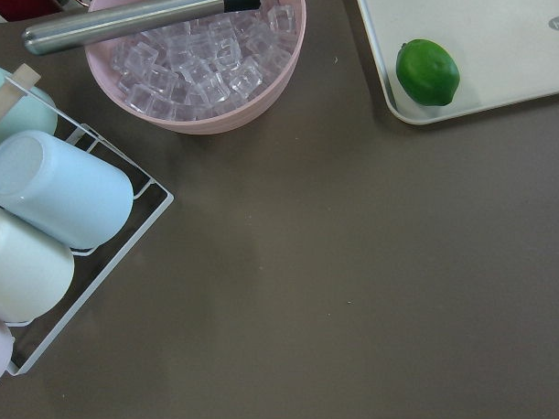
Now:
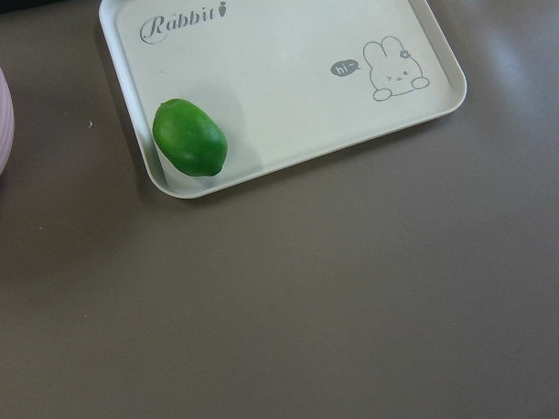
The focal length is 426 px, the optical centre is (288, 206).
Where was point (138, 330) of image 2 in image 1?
[370, 225]
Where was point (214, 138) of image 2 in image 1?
[452, 72]
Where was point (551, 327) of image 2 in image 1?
out of view
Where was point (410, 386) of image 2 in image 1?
out of view
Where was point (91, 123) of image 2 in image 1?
[336, 60]
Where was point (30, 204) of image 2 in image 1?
[289, 119]
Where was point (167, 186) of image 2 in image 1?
[400, 113]
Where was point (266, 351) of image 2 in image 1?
[476, 257]
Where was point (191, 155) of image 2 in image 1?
[430, 85]
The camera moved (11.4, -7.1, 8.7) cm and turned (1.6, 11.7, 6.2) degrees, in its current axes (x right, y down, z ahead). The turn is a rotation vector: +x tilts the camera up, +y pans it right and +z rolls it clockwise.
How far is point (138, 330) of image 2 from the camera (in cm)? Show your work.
In image 1: (370, 225)
Lens distortion: small
Without the rotation = (370, 225) rotated by (-1.6, -11.7, -6.2) degrees = (284, 232)
Shift in x = 284 - 138 = 146 px
Pixels from centre = 284 - 288 = -4 px
Depth = (focal length × move right - pixels from centre × move ahead) / shift = (426 × 11.4 - (-4) × 8.7) / 146 = (4856.4 - (-34.8)) / 146 = 4891.2 / 146 = 33.5 cm
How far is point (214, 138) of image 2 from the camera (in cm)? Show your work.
In image 1: (452, 72)
Lens distortion: small
Without the rotation = (452, 72) rotated by (-1.6, -11.7, -6.2) degrees = (344, 80)
Shift in x = 344 - 214 = 130 px
Pixels from centre = 344 - 288 = 56 px
Depth = (focal length × move right - pixels from centre × move ahead) / shift = (426 × 11.4 - 56 × 8.7) / 130 = (4856.4 - 487.2) / 130 = 4369.2 / 130 = 33.6 cm
